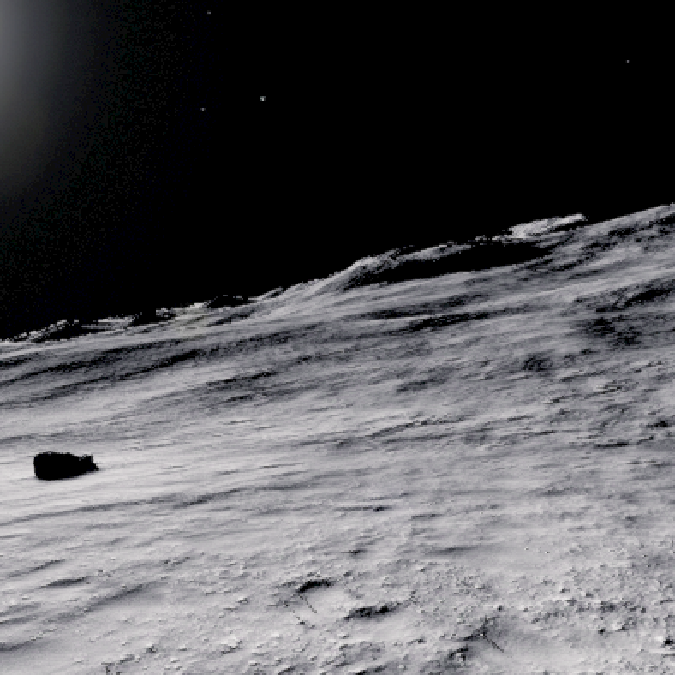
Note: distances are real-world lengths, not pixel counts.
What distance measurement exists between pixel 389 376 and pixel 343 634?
34.0m

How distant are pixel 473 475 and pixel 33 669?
1081 centimetres

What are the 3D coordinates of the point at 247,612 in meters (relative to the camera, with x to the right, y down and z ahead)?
(-0.99, 3.03, 5.61)

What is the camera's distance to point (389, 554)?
751cm

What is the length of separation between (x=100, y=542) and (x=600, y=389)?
24851 mm

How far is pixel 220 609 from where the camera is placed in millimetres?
5709

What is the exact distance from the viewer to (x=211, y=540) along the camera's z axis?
837 centimetres

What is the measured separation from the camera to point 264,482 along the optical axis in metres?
13.6

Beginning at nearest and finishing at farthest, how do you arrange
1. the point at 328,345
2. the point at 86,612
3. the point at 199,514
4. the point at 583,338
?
the point at 86,612 → the point at 199,514 → the point at 583,338 → the point at 328,345

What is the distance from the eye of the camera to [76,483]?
14804 millimetres

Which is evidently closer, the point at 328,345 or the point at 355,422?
the point at 355,422

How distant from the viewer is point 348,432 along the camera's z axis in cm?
2238

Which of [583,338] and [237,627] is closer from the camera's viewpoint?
[237,627]

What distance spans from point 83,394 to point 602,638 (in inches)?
2007

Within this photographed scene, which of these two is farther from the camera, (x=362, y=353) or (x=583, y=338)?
(x=362, y=353)

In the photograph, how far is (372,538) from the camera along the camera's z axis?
8.29 metres

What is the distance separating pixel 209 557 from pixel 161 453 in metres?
14.0

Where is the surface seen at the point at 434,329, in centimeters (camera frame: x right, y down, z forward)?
(1026, -32, 6236)

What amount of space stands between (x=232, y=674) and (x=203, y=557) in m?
3.35

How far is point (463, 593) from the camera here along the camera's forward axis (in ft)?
19.9

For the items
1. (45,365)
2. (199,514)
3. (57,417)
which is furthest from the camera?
(45,365)

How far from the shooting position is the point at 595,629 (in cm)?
513

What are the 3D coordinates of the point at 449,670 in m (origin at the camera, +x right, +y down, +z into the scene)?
(0.92, 2.79, 4.39)
